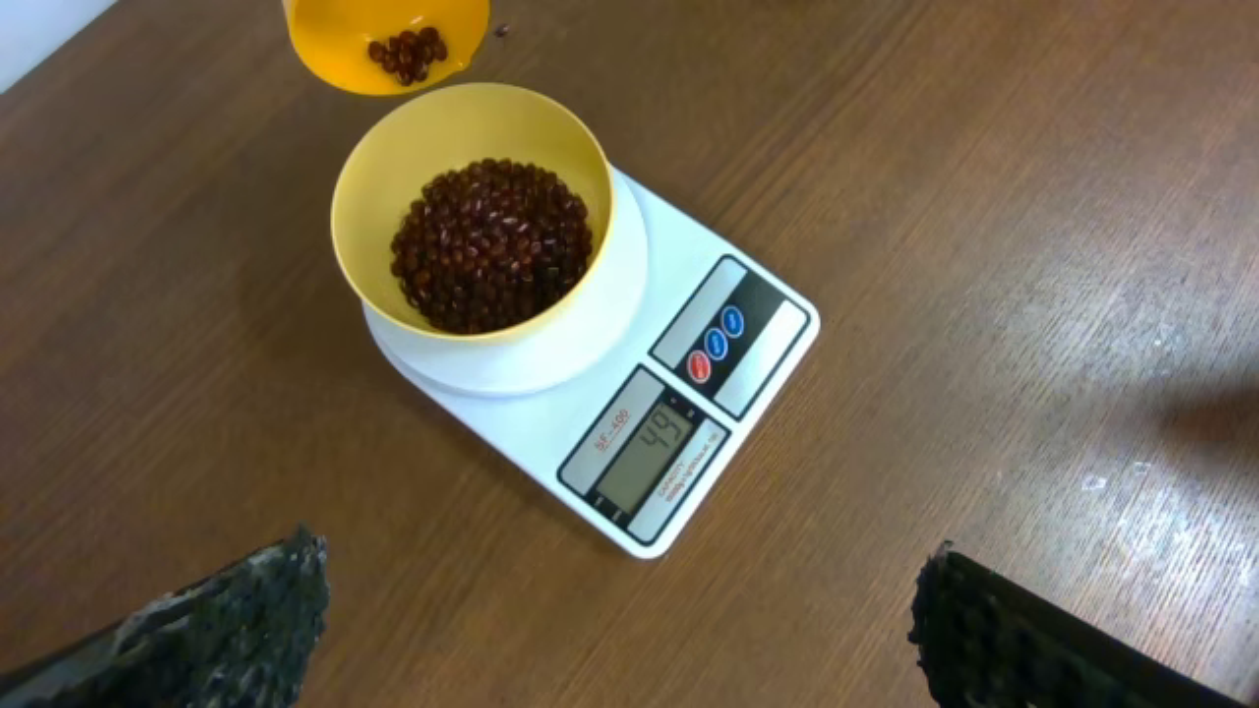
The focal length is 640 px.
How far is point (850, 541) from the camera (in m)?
0.309
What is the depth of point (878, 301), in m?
0.344
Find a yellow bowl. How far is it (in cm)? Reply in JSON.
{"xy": [475, 120], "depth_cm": 29.8}
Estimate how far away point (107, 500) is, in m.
0.319
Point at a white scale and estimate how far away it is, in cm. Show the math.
Position in the image: (618, 402)
Endpoints: (500, 448), (678, 211)
Apparent size = √((678 − 500)² + (448 − 211)²) = 296 px
Real size ≈ 15.1 cm
Depth = focal length × real size ÷ apparent size = 640 × 15.1 ÷ 296 = 32.6 cm
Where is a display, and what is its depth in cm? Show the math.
Position in the image: (661, 433)
Endpoints: (611, 502), (677, 413)
Apparent size = √((677 − 611)² + (502 − 413)²) = 111 px
Real size ≈ 5.2 cm
Depth = focal length × real size ÷ apparent size = 640 × 5.2 ÷ 111 = 30.0 cm
